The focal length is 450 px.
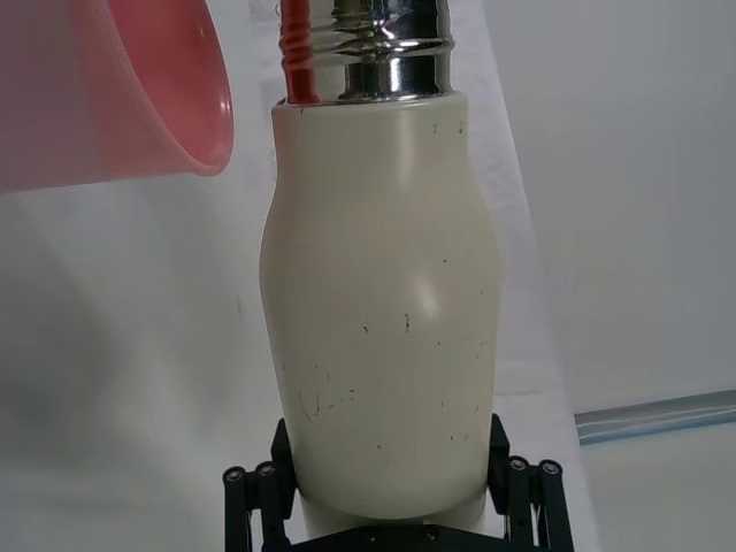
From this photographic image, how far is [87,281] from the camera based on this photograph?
0.189 m

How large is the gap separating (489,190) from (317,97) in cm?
50.2

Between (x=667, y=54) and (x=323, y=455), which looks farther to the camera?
(x=667, y=54)

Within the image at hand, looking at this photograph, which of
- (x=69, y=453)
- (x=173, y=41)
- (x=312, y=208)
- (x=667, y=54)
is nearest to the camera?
(x=312, y=208)

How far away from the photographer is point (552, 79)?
73.0 cm

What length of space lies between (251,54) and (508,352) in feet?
1.546

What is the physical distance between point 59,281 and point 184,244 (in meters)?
0.115

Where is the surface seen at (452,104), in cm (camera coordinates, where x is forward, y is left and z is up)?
(10.5, -1.9, 4.2)

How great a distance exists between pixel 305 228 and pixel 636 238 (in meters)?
0.763

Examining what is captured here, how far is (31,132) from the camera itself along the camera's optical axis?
0.316 ft

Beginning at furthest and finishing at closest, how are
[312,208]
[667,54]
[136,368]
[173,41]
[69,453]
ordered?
[667,54] → [136,368] → [69,453] → [173,41] → [312,208]

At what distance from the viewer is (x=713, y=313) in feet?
2.379

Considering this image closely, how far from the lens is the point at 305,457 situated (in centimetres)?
14.3

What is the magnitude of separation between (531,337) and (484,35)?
402 millimetres

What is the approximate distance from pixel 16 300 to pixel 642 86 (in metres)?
0.844

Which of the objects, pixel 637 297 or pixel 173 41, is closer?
pixel 173 41

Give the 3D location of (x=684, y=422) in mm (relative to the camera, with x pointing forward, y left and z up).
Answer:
(722, -503, -224)

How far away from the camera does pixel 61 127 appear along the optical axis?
9.5 centimetres

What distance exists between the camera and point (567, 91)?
727 mm

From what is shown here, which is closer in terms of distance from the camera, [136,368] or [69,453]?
[69,453]

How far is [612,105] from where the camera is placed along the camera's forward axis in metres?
0.718

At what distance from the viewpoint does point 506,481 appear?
145 mm

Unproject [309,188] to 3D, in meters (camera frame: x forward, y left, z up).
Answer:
(0.108, 0.015, 0.023)
